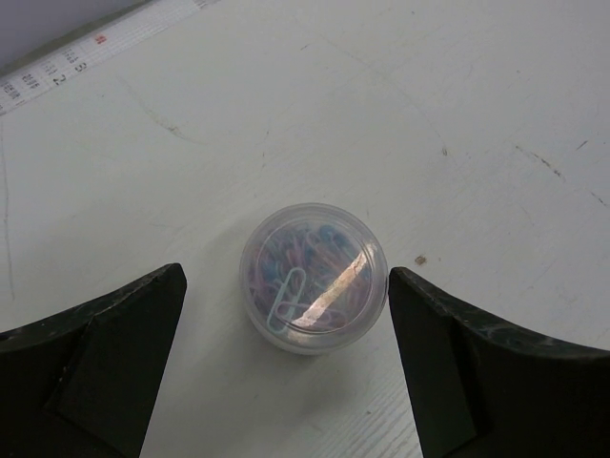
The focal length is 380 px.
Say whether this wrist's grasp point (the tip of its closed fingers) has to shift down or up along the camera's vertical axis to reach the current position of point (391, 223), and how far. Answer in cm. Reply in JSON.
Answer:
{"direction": "up", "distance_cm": 2.2}

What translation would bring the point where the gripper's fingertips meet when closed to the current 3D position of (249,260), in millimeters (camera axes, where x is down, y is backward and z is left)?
(-5, -6, 15)

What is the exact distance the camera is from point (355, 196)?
21.5 centimetres

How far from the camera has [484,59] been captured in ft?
0.84

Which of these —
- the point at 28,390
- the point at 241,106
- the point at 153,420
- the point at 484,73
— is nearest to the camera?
the point at 28,390

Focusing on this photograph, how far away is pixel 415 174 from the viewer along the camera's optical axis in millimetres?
223

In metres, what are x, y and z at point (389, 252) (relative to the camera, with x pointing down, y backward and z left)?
(0.011, -0.206, -0.050)

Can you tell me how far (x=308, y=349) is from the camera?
0.15 m

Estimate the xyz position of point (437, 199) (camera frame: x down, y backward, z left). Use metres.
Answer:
(-0.019, -0.219, -0.082)

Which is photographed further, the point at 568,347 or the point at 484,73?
the point at 484,73

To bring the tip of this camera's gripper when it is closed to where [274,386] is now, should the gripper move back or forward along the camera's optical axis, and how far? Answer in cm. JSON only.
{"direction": "forward", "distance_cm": 3.0}

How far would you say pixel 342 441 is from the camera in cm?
17.5

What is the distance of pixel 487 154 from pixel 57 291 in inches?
10.06

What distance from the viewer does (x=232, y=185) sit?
0.21 m

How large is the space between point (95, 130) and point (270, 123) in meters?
0.10

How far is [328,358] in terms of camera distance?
0.610 ft

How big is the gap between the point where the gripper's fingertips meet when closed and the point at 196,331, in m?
0.07

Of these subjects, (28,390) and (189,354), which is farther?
(189,354)

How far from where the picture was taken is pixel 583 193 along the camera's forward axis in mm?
230

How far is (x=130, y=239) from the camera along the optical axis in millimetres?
196

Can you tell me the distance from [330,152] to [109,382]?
0.555 ft

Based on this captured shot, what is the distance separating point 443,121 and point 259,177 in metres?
0.12

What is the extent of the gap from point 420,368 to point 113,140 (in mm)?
199

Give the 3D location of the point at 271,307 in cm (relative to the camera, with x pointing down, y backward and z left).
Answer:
(2.9, -14.6, 1.0)

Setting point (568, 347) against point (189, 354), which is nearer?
point (568, 347)

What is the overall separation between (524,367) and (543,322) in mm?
174

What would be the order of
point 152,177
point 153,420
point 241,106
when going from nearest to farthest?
point 153,420
point 152,177
point 241,106
